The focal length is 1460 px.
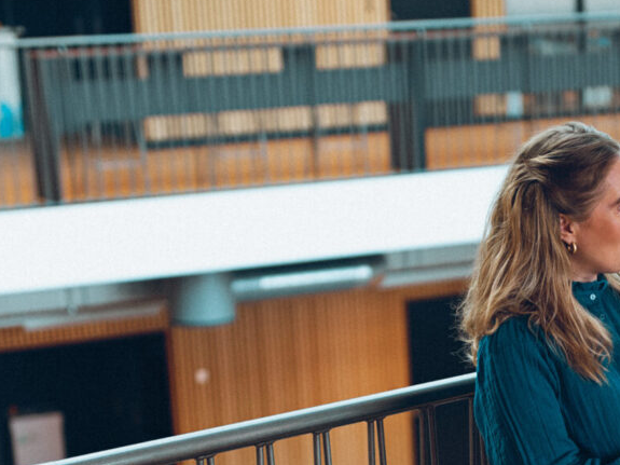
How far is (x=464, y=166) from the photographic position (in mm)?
10954

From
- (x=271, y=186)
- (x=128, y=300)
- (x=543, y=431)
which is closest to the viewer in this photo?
(x=543, y=431)

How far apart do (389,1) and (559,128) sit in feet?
44.2

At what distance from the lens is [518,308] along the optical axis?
2.05 meters

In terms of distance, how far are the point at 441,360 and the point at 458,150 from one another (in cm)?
396

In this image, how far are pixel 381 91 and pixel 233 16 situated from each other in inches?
143

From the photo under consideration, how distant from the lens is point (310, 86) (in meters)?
11.2

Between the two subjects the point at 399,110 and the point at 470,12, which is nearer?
the point at 399,110

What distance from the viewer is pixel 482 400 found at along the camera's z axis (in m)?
2.13

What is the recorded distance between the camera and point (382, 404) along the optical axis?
2267mm

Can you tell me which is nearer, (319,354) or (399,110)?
(399,110)

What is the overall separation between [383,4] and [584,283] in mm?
13230

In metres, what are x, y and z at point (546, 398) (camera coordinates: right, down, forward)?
(0.33, 0.23, 2.04)

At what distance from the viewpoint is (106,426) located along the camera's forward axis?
49.6ft

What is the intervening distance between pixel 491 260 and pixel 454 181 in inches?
347

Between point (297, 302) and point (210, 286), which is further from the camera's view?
point (297, 302)

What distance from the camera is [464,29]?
15335 millimetres

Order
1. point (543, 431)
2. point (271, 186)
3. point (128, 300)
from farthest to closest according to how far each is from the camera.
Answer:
point (128, 300) > point (271, 186) > point (543, 431)

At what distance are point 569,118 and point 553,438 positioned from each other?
10118 millimetres

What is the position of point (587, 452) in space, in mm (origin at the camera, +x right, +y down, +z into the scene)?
(403, 325, 2113)

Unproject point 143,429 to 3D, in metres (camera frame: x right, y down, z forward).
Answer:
(-1.63, 1.98, 15.24)

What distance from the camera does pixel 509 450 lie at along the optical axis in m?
2.06

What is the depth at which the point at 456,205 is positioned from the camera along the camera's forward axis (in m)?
10.9
